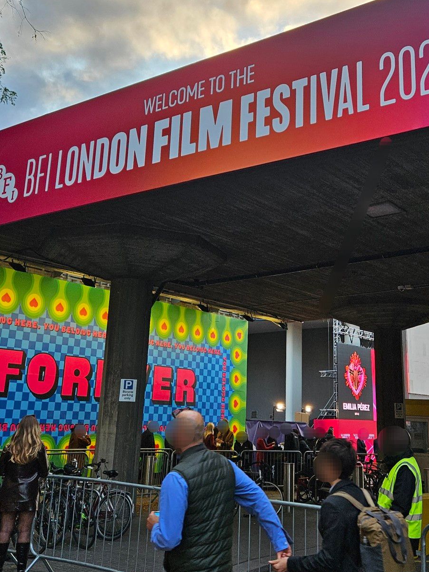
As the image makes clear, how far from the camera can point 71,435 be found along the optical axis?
14971 mm

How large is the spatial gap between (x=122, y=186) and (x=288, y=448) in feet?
35.8

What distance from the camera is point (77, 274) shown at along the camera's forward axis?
675 inches

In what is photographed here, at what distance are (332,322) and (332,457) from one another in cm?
3253

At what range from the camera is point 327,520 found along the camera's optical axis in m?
3.43

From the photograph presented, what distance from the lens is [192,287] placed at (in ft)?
53.9

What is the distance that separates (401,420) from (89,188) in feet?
37.2

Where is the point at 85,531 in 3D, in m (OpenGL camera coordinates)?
(-1.93, -3.69, -10.18)

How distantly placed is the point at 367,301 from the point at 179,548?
13735 millimetres

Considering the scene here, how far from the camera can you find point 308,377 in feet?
125

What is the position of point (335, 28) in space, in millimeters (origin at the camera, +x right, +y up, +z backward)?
(1384, 2961, -7160)

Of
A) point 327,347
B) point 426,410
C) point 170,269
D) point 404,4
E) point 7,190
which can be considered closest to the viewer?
point 404,4

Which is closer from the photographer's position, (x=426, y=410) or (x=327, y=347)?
(x=426, y=410)

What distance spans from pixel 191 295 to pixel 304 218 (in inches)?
330

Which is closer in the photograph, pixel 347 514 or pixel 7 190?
pixel 347 514

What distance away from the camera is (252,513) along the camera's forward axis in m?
3.76

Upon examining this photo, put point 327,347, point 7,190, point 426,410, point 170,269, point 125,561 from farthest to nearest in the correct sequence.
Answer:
point 327,347
point 426,410
point 170,269
point 7,190
point 125,561

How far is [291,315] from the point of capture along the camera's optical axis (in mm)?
20109

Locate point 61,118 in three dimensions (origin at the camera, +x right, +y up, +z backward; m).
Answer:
(-2.34, 2.58, -10.00)

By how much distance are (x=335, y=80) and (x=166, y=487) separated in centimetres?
523

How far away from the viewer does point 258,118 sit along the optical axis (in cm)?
770

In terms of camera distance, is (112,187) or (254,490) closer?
(254,490)

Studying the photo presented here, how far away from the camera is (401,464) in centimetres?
534
